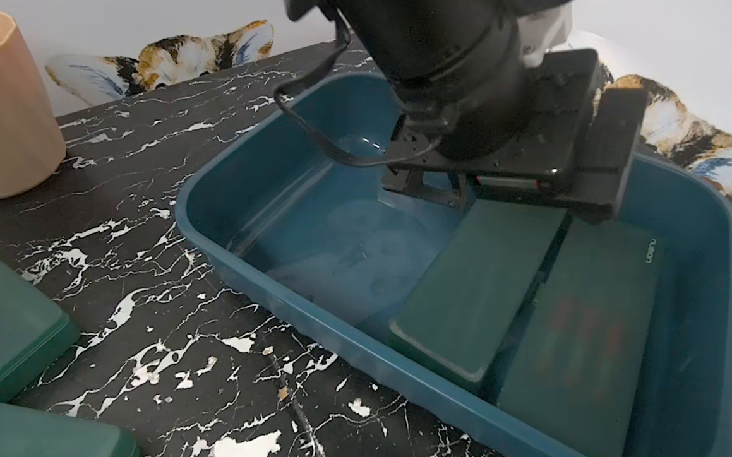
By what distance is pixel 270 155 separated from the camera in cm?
37.4

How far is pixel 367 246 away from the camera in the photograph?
0.365 metres

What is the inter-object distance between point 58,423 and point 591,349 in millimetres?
326

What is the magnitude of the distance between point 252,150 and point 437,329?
0.668 feet

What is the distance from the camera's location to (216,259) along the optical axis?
278 millimetres

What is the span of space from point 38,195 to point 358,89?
325 mm

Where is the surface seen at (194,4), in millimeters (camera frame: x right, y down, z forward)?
(-226, -273, 571)

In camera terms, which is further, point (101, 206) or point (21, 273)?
point (101, 206)

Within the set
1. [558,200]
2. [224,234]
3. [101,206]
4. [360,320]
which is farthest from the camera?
[101,206]

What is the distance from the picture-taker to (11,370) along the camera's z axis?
0.898ft

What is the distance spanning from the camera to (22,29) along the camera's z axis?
0.498 metres

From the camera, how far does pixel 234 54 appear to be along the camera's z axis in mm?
632

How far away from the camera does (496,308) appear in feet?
0.925

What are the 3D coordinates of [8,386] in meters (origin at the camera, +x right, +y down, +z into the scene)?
(-0.235, 0.097, 0.276)

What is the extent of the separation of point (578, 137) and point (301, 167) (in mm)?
271

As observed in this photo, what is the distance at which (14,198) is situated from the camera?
415 mm

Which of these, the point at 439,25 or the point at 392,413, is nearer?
the point at 439,25

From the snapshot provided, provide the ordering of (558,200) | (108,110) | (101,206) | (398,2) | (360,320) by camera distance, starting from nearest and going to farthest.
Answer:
(398,2)
(558,200)
(360,320)
(101,206)
(108,110)

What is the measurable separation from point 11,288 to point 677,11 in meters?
0.641

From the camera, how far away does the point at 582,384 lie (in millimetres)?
248

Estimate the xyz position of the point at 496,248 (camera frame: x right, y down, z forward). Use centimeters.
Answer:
(9.8, 1.5, 31.7)

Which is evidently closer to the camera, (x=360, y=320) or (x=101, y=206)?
(x=360, y=320)

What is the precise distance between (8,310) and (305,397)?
0.218 m
